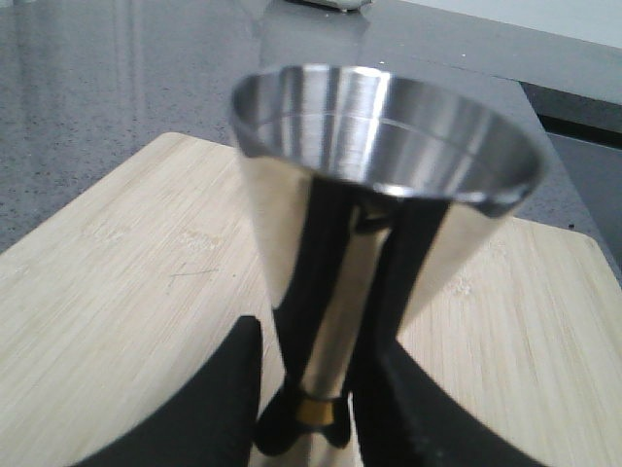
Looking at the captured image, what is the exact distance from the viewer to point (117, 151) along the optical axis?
32.7 centimetres

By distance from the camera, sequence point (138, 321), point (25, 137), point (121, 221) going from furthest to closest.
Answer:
point (25, 137) > point (121, 221) > point (138, 321)

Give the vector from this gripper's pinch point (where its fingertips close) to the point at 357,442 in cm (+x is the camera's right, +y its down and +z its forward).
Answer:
(1.2, 2.4, 0.4)

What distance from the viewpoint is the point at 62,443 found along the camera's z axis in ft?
0.466

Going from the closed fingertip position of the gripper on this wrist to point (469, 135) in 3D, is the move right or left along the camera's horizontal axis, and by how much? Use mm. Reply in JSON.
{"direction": "right", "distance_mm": 37}

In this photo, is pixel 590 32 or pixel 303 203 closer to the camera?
pixel 303 203

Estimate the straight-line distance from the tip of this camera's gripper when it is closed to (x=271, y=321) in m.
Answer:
0.085

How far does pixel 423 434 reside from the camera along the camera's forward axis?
70 millimetres

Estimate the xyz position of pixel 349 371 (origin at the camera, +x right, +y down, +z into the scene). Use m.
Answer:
(0.007, 0.028, 0.087)

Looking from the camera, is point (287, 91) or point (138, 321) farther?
point (138, 321)

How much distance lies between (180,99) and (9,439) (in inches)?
12.96

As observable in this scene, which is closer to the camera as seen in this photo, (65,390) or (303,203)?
(303,203)

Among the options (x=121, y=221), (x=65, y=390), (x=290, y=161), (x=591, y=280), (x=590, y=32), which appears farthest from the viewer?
(x=590, y=32)

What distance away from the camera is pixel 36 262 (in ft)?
0.660

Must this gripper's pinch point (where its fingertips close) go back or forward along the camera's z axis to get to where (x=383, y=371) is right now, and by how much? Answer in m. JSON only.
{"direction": "back", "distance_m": 0.027}

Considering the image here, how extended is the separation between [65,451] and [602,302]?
241mm

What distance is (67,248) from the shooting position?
211 millimetres

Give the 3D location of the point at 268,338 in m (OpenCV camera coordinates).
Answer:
(-0.017, 0.049, 0.190)

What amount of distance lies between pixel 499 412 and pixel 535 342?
0.048 metres

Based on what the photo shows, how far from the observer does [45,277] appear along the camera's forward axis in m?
0.195

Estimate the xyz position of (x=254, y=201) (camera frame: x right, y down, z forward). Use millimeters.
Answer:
(-9, -2, 76)

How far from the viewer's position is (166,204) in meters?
0.253

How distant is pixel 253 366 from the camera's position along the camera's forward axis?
95mm

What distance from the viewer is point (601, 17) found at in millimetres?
1150

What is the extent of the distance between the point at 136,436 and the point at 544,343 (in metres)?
0.193

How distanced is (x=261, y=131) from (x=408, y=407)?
0.189 feet
